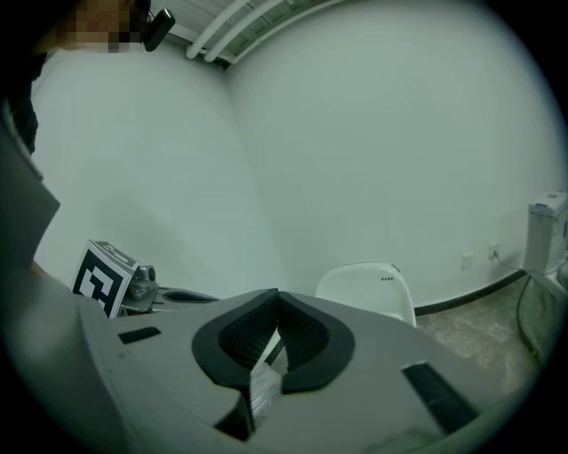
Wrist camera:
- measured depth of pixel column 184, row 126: 51 centimeters
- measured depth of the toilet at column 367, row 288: 42 centimeters
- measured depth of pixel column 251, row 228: 80 centimeters
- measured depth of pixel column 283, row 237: 91 centimeters
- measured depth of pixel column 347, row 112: 53 centimeters
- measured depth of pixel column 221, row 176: 68 centimeters
